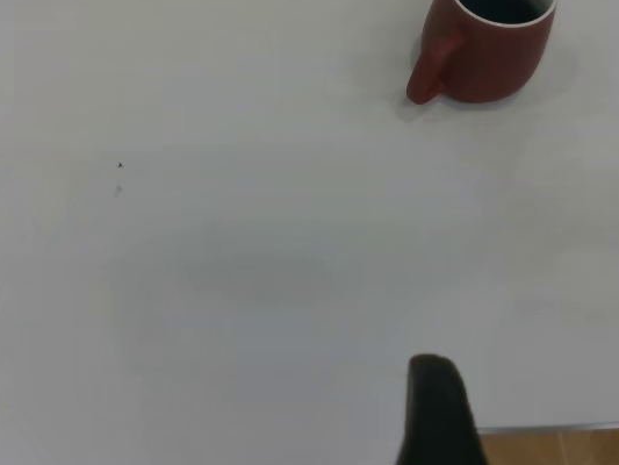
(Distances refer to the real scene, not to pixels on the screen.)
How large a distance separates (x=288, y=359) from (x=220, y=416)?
0.06 m

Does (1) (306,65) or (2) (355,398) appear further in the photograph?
(1) (306,65)

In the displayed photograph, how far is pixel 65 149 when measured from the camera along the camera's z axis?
55.0 cm

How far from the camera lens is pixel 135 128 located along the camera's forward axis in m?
0.56

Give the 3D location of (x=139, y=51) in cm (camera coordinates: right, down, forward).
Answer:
(-13.9, -14.9, 59.4)

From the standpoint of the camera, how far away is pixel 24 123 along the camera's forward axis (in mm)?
560

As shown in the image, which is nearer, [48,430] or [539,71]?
[48,430]

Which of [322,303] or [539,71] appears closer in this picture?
[322,303]

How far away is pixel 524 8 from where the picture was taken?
0.52m

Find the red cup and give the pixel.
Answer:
(486, 31)

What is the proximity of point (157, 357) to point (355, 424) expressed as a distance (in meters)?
0.14

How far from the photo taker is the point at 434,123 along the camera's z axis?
565mm

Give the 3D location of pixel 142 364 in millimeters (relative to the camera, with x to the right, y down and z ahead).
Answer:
(-111, 88, 475)

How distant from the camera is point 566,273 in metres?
0.51

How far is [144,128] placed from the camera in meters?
0.56

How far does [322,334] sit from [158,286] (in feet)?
0.39

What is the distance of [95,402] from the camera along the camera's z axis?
0.46m

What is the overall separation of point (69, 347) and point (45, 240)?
84 mm
